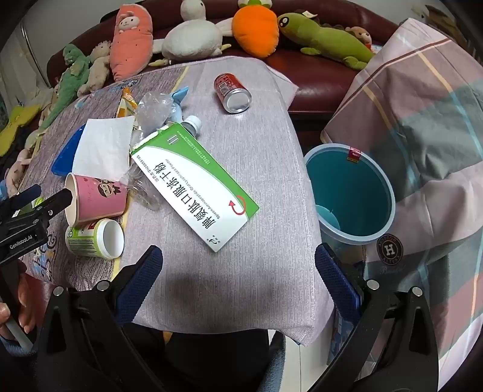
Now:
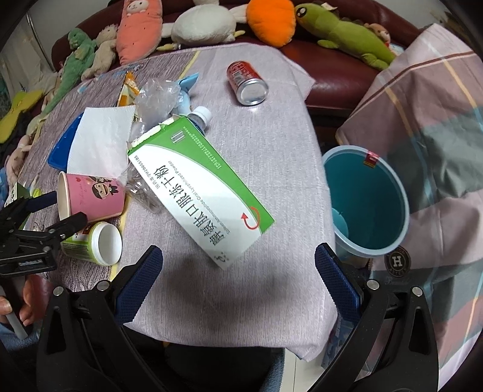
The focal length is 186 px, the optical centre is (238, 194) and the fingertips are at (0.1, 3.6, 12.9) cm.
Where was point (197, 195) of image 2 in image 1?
[190, 186]
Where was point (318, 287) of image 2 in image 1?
[306, 268]
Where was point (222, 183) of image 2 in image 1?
[211, 176]
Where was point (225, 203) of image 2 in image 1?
[214, 193]
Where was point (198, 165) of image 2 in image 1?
[190, 162]
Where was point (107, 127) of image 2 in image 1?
[108, 136]
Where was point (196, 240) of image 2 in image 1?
[190, 225]
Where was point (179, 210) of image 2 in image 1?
[175, 199]
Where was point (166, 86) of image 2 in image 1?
[161, 99]
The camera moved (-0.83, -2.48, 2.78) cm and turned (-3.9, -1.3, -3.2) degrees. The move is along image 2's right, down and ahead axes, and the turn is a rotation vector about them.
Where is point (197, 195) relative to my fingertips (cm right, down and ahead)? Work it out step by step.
Match in image 1: (190, 186)
Lens distortion: small
Corrected for the turn = (190, 186) rotated by (3.9, 1.3, 3.2) degrees = (195, 171)
Shift in y = 171 − 195 = -24 px
Pixels from centre = 171 − 194 = -23 px
Depth = (focal length × move down − pixels from centre × move ahead) ÷ shift = (186 × (-2.48) − (-23) × 2.78) ÷ (-24) = (-461.28 − (-63.94)) ÷ (-24) = -397.34 ÷ (-24) = 16.6 cm
Right of the camera = (x − centre x) × depth ÷ focal length = (197 − 238) × 16.6 ÷ 186 = -3.7 cm
Down from the camera = (y − centre y) × depth ÷ focal length = (195 − 194) × 16.6 ÷ 186 = 0.1 cm
Offset = (right, down, depth) − fingertips = (-3.7, 0.1, 16.6) − (0.1, 3.6, 12.9) = (-3.8, -3.5, 3.7) cm
Between the fingers? no
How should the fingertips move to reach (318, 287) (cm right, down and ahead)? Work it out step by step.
Match in image 1: (306, 268)
Lens distortion: too large to triangulate
Estimated depth ≈ 17.5 cm
Right of the camera ≈ 8.8 cm
Down from the camera ≈ 10.4 cm
Offset = (right, down, depth) − fingertips = (8.8, 10.4, 17.5) − (0.1, 3.6, 12.9) = (8.7, 6.8, 4.6) cm
Between the fingers? no
